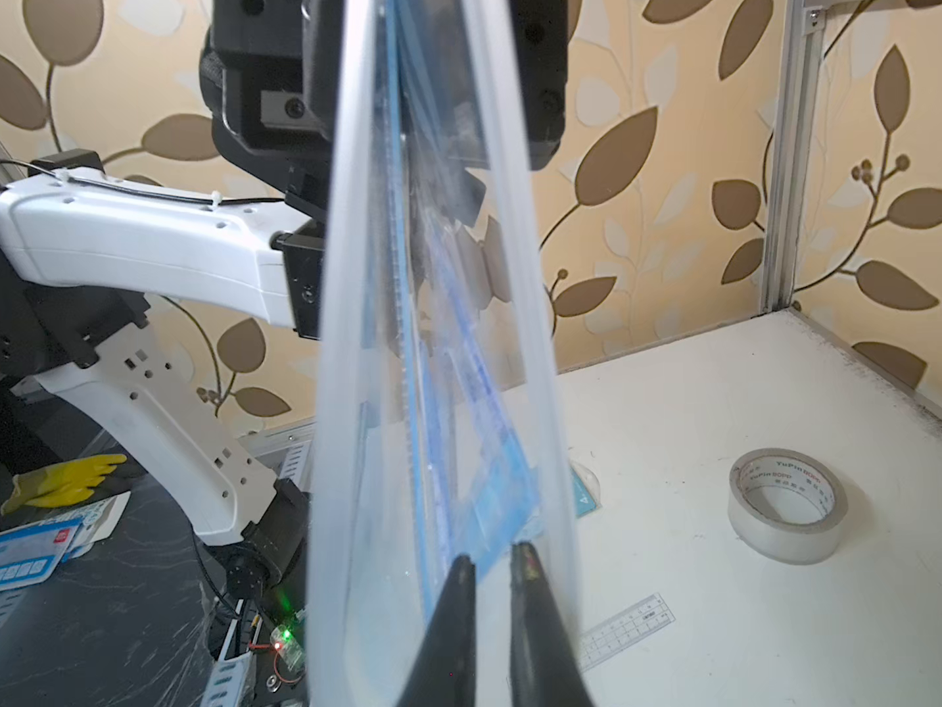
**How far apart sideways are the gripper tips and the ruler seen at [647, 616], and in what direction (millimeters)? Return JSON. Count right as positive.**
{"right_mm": 149}

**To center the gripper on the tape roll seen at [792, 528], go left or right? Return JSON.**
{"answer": "right"}

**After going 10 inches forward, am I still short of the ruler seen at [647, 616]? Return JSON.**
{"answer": false}

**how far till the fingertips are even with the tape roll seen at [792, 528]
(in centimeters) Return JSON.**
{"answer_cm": 22.3}

